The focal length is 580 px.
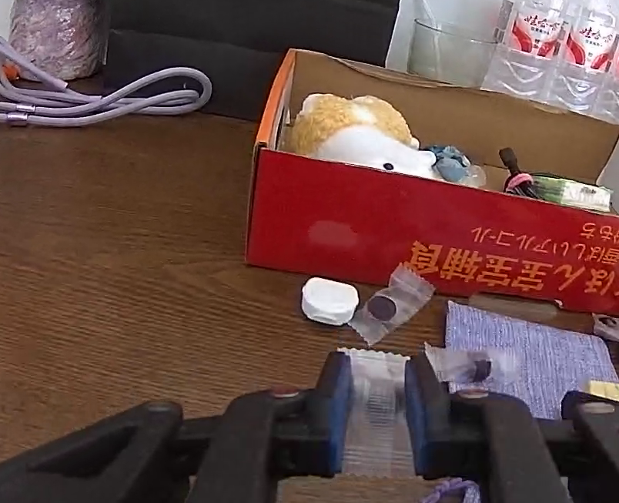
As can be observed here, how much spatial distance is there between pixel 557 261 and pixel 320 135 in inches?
6.94

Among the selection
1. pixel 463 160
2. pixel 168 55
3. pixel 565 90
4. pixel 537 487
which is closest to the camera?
pixel 537 487

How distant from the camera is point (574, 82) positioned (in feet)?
1.727

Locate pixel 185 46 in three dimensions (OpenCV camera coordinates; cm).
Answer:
(-11.3, -17.9, 48.1)

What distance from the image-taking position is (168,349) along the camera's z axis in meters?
0.254

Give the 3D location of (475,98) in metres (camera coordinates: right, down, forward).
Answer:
(0.144, -0.135, 0.479)

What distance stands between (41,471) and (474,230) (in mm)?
258

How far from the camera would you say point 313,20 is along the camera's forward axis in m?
0.464

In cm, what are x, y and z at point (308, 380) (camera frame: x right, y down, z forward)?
(-0.1, 5.8, 25.3)

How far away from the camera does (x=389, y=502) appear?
20.2 cm

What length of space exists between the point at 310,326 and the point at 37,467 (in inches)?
8.34

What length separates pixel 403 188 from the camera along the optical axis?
0.283 m

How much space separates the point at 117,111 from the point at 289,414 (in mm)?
394

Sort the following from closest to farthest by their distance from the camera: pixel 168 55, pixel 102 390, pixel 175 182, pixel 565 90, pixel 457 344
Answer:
pixel 102 390, pixel 457 344, pixel 175 182, pixel 168 55, pixel 565 90

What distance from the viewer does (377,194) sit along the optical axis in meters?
0.287

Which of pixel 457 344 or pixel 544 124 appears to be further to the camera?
pixel 544 124

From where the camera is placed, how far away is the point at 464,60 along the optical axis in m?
0.520

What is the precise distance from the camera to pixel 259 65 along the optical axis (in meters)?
0.486

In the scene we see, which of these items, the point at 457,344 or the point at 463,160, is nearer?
the point at 457,344

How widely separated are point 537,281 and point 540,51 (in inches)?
12.07

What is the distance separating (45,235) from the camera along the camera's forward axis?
30.7cm

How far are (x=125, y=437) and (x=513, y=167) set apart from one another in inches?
16.91

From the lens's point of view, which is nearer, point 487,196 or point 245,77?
point 487,196
